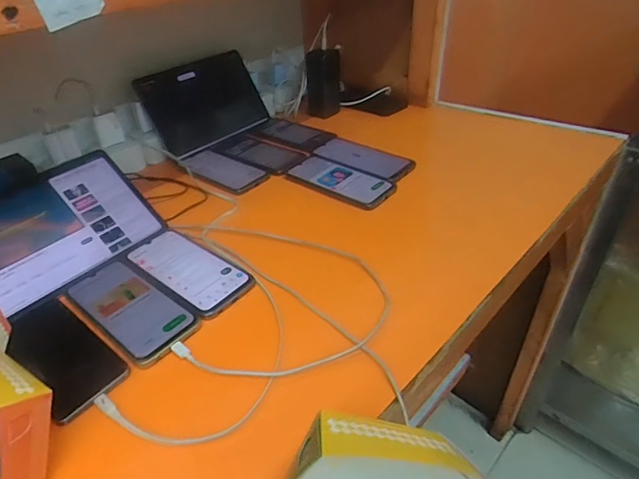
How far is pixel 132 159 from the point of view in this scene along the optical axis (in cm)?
76.2

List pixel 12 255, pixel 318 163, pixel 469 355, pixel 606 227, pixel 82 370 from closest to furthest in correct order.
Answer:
pixel 82 370 → pixel 12 255 → pixel 318 163 → pixel 606 227 → pixel 469 355

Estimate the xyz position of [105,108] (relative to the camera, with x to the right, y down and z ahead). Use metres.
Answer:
(-0.362, -0.221, 0.707)

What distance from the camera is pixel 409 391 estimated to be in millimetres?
418

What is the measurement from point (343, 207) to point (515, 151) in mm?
371

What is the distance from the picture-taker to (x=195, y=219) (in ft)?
2.081

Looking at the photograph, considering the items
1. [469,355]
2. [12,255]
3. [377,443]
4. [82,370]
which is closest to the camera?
[377,443]

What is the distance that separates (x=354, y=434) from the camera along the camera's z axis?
0.274 m

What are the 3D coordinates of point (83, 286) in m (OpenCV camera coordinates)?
(-0.283, 0.056, 0.499)

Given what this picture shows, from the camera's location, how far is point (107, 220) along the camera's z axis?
0.563 metres

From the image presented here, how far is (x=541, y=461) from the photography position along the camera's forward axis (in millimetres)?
1149

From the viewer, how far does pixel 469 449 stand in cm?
113.4

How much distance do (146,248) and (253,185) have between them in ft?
0.668

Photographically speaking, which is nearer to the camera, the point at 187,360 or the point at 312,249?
the point at 187,360

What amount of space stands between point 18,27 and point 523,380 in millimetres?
1147

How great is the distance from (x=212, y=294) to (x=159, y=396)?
0.421 ft

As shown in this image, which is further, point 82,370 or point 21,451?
point 82,370

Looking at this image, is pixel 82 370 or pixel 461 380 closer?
pixel 82 370

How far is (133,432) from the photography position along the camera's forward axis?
36.5 cm

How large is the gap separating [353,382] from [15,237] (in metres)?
0.435

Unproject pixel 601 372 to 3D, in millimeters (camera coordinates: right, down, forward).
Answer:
(664, 315, 1108)

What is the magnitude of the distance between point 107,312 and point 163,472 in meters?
0.196

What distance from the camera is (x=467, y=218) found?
0.960m
